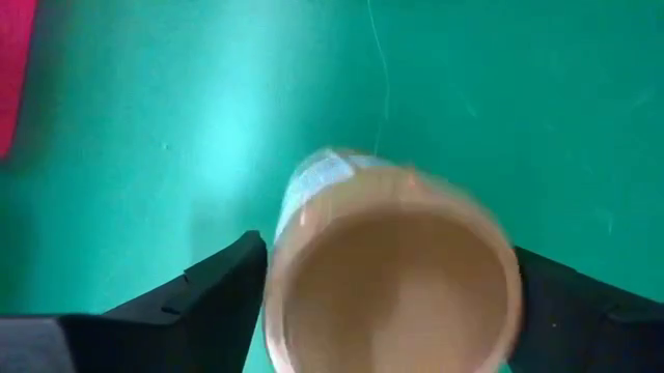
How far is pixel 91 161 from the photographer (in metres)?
0.168

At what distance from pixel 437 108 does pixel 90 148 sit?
185 millimetres

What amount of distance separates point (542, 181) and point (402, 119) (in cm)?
9.7

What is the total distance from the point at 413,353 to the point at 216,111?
0.148 m

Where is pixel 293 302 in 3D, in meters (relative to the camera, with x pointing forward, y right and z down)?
(0.079, -0.010, 0.026)

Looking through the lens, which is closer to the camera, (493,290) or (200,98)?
(493,290)

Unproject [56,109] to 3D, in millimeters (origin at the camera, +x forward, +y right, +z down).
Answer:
(164, -137, -40)

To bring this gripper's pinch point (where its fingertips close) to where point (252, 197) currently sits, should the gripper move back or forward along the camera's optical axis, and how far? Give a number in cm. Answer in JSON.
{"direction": "forward", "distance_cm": 7.1}

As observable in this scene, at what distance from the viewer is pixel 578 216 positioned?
210 millimetres

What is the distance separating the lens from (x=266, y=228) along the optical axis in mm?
183

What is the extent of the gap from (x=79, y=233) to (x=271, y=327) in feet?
0.483

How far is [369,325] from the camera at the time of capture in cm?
8.3

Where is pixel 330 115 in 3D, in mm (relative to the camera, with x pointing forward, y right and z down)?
(183, -3, -40)

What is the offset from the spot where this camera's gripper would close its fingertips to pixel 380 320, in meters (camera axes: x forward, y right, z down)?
(-0.027, 0.001, 0.013)

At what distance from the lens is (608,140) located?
20.9 centimetres

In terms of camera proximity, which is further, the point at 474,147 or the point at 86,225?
the point at 474,147

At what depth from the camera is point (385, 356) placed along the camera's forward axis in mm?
82

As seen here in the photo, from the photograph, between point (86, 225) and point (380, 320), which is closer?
point (380, 320)

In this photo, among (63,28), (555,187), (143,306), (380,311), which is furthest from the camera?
(555,187)

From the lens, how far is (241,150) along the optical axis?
178 mm

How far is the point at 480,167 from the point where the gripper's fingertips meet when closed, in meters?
0.121

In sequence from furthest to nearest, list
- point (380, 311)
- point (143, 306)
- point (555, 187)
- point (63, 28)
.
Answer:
point (555, 187), point (63, 28), point (380, 311), point (143, 306)

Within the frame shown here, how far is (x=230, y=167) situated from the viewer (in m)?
0.178

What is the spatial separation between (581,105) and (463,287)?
18.9 cm

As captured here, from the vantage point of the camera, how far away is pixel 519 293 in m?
0.078

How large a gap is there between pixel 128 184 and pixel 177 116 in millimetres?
43

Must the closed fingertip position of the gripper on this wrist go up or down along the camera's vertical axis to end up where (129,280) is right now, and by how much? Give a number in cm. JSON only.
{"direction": "down", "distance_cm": 2.8}
